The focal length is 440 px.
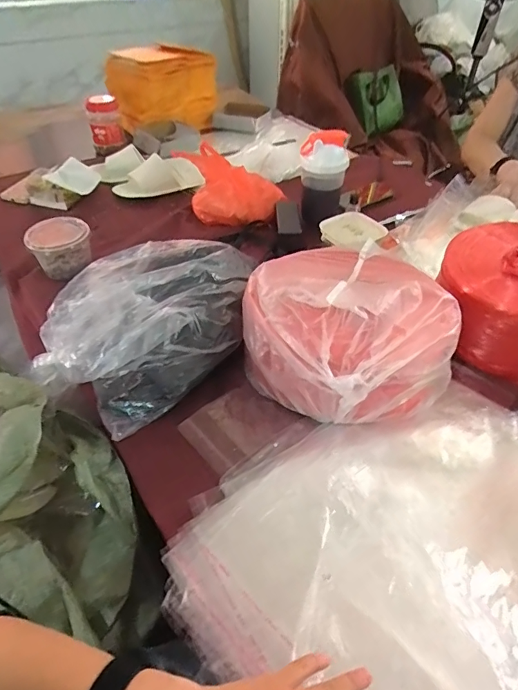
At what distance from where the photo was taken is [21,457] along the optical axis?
50.9cm

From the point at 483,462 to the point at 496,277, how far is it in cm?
27.6

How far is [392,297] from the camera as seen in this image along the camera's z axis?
1.690 feet

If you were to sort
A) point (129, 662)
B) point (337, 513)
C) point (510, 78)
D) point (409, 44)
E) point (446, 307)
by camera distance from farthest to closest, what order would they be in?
point (409, 44) → point (510, 78) → point (446, 307) → point (337, 513) → point (129, 662)

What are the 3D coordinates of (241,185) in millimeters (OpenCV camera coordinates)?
(-37, -331, 916)

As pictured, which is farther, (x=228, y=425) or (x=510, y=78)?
(x=510, y=78)

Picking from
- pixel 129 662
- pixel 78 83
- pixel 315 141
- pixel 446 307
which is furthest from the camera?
pixel 78 83

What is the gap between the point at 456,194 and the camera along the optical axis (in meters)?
0.976

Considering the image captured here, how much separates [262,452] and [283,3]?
1870 millimetres

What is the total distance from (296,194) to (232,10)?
1.365 metres

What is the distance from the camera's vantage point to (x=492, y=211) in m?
0.867

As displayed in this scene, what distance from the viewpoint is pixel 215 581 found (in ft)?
1.501

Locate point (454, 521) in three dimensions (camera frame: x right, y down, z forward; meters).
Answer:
(0.213, 0.194, 0.481)

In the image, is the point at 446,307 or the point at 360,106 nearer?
the point at 446,307

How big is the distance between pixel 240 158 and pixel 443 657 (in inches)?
41.89

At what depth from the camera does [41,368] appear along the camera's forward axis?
0.634 metres

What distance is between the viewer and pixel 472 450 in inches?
21.52

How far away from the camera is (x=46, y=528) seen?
2.032 feet

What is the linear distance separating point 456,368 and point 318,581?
39.6 cm

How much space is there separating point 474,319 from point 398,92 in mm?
1496

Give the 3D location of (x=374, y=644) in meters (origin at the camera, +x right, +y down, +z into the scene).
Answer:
(0.107, 0.278, 0.409)

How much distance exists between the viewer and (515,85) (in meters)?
1.020

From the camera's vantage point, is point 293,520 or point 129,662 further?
point 293,520
